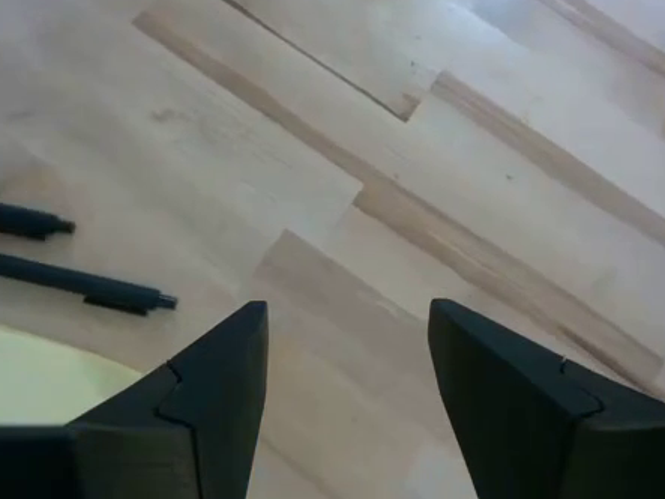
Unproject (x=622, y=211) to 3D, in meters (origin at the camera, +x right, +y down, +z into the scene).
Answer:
(0.164, -0.022, 0.283)

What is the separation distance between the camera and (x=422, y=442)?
0.778ft

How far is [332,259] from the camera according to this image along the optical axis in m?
0.249

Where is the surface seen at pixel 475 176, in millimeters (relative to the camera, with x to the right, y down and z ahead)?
(78, -40, 272)

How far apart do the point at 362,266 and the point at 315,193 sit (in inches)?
1.78

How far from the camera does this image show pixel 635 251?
0.279m

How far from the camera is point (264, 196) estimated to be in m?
0.250

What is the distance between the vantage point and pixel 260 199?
0.819ft

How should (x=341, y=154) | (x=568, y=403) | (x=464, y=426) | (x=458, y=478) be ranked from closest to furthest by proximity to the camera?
1. (x=568, y=403)
2. (x=464, y=426)
3. (x=458, y=478)
4. (x=341, y=154)

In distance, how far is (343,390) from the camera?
236 millimetres

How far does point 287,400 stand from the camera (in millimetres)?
231

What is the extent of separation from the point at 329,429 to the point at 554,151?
0.650 ft

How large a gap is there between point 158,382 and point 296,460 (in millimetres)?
178

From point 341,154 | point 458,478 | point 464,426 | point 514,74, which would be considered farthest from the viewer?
point 514,74

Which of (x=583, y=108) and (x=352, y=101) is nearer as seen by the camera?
(x=352, y=101)

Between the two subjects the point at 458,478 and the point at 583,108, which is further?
the point at 583,108

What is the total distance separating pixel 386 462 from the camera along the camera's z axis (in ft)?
0.762

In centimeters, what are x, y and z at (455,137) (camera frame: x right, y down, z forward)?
(6.8, -6.3, 27.5)

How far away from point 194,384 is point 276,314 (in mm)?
173

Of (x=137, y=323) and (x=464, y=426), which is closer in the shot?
(x=464, y=426)

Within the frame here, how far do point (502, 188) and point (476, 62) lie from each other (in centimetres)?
7.8

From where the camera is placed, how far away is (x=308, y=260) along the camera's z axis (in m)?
0.247

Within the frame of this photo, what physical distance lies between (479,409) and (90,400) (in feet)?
0.588
